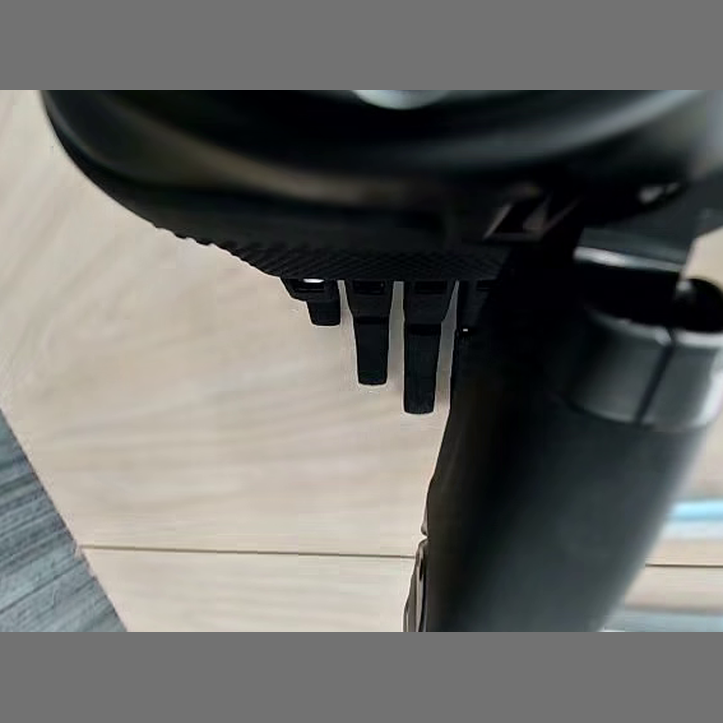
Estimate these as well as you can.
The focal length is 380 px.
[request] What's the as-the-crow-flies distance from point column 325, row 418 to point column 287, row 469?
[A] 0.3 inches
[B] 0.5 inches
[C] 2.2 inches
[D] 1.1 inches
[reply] C
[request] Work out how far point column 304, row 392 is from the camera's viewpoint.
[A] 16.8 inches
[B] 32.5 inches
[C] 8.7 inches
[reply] C
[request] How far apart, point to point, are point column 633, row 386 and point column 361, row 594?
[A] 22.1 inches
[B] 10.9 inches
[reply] B
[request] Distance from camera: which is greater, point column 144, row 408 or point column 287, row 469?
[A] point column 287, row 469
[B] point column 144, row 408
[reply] B
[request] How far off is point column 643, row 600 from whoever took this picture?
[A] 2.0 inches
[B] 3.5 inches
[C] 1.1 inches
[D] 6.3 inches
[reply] D
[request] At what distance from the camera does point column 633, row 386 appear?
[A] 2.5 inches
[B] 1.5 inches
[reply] B
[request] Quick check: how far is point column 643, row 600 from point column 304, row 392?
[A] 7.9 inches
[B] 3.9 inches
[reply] A
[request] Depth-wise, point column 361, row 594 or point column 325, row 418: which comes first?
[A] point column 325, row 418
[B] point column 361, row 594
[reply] A
